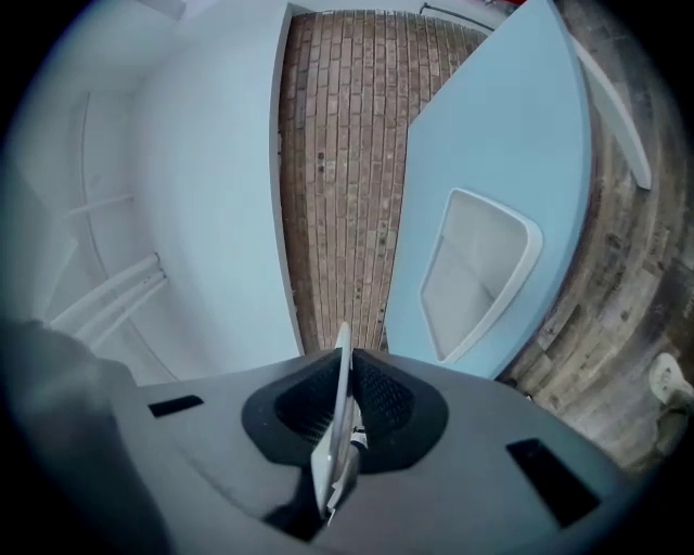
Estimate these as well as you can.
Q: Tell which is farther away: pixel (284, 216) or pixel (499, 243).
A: Pixel (284, 216)
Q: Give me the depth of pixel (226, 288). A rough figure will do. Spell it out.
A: Forty-four inches
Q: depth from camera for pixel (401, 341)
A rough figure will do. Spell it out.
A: Twenty-nine inches
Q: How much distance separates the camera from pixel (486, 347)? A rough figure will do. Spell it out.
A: Nine inches
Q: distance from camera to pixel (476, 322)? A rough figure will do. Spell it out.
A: Nine inches
